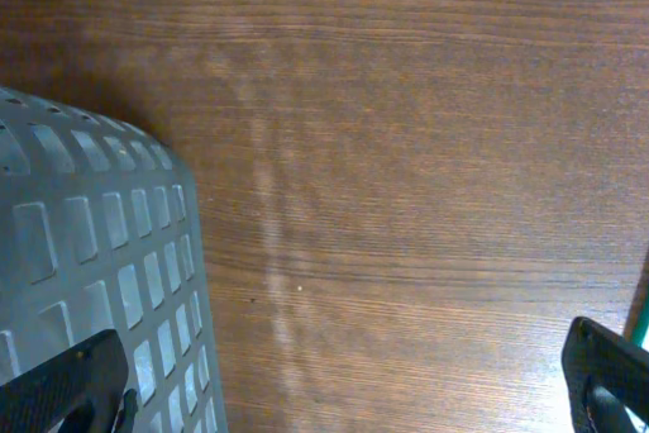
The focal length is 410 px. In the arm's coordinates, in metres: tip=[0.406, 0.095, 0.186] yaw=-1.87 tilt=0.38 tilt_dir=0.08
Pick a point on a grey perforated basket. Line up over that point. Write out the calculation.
Grey perforated basket: at (65, 238)
Where the gripper would land: (373, 225)
Error right in the image: about -0.107 m
Error up in the image: about 0.014 m, after correcting for the viewing angle (in raw pixels, the point is below the landing spot)
Image right, in the arm's axes = (cos(yaw), sin(yaw)) = (cos(-1.87), sin(-1.87)) = (-0.295, -0.956)
Image up, in the arm's axes = (-sin(yaw), cos(yaw)) = (0.956, -0.295)
Move = error right * image right + error up * image up = -0.107 * (-0.295, -0.956) + 0.014 * (0.956, -0.295) = (0.045, 0.098) m
Goal = tip + move = (0.406, 0.095) + (0.045, 0.098) = (0.451, 0.193) m
Length of the move = sqrt(0.045^2 + 0.098^2) = 0.108 m
Lined up to begin with (within 0.02 m)? 0.108 >= 0.02, so no
